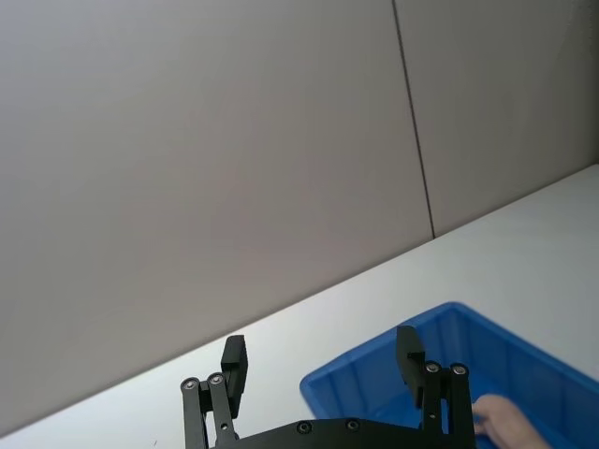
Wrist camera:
Next: the spot at 17,228 or the spot at 506,415, which is closer to the camera? Use a full sentence. -> Comparing the spot at 17,228 with the spot at 506,415, the nearer to the camera is the spot at 506,415.
Is the spot at 480,158 or is the spot at 164,392 the farther one from the camera? Use a full sentence. -> As for the spot at 480,158 and the spot at 164,392, the farther away is the spot at 480,158.
Is distance camera to the spot at 114,156 smaller than 10 inches? -> no
If I'm looking through this camera, how far away is the spot at 119,185? Tell me briefly. -> The depth of the spot at 119,185 is 17.3 inches.
Does the spot at 96,98 lie beyond 30 inches of the camera? -> no
